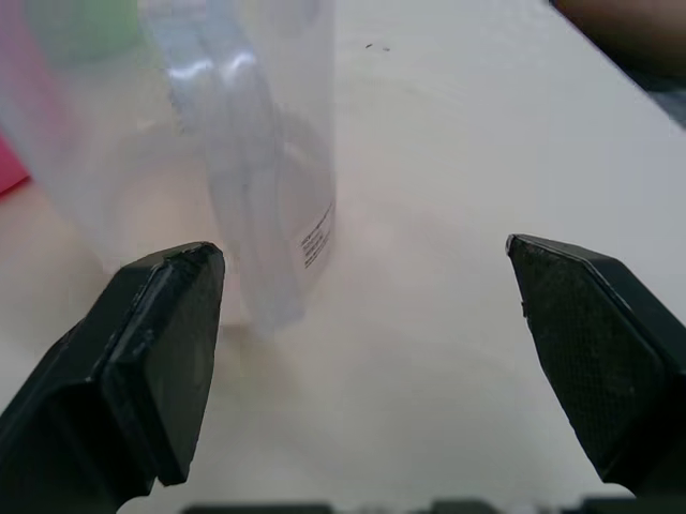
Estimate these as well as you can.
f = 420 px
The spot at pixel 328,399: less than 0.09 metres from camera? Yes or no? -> no
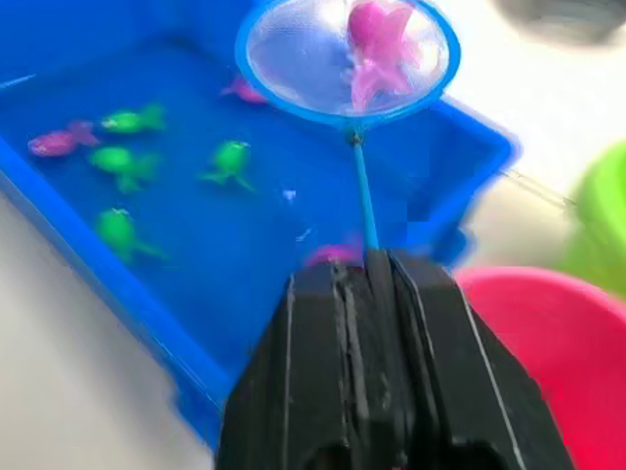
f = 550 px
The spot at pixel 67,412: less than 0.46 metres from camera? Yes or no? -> yes
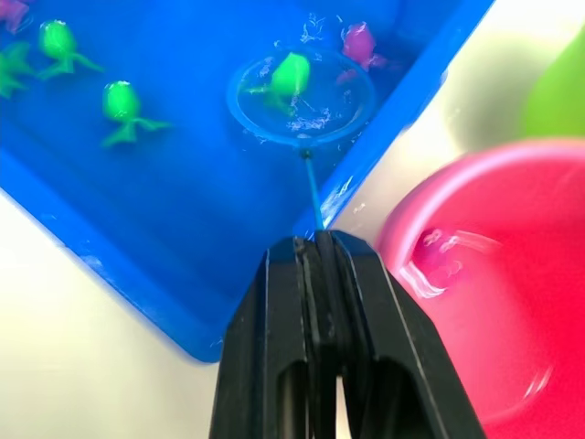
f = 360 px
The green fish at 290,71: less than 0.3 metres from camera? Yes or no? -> yes
